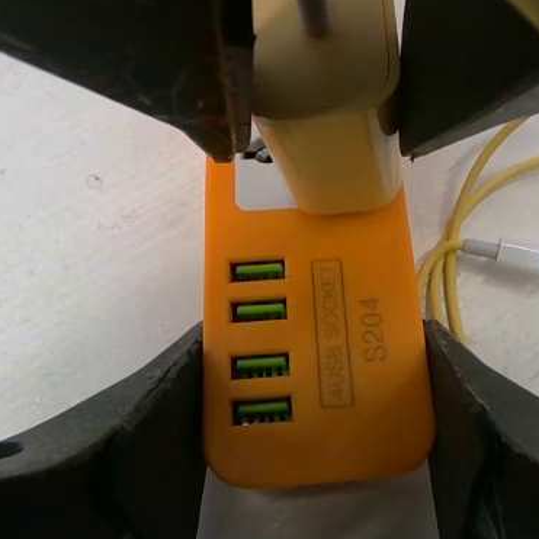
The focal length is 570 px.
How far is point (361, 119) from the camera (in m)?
0.091
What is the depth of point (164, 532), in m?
0.094
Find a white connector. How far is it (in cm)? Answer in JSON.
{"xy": [526, 259], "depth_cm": 16.5}
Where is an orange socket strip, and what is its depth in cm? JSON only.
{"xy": [317, 387], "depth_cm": 11.7}
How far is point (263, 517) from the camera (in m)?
0.137
